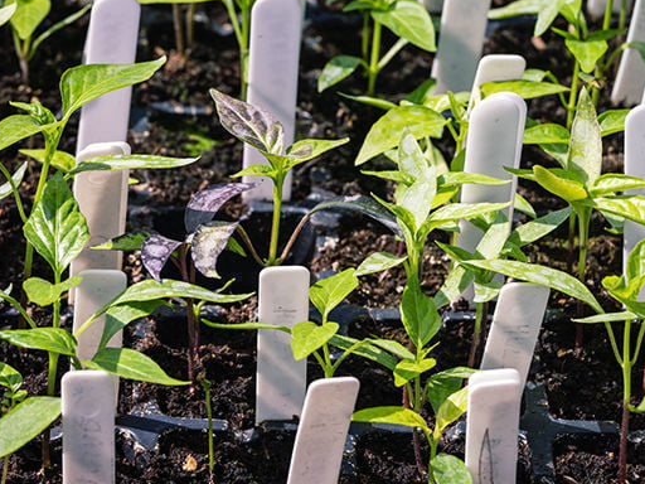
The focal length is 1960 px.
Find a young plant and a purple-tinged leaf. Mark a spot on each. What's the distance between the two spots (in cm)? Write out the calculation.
Young plant: at (275, 154), depth: about 66.2 cm
Purple-tinged leaf: at (211, 203), depth: about 66.9 cm
Offset across the image: about 2.7 cm
Depth offset = 66.9 - 66.2 = 0.7 cm
Distance = sqrt(offset across the image^2 + depth offset^2) = sqrt(2.7^2 + 0.7^2) = 2.8 cm
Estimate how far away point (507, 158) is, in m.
0.666
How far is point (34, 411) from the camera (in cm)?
59.0
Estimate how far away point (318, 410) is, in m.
0.597
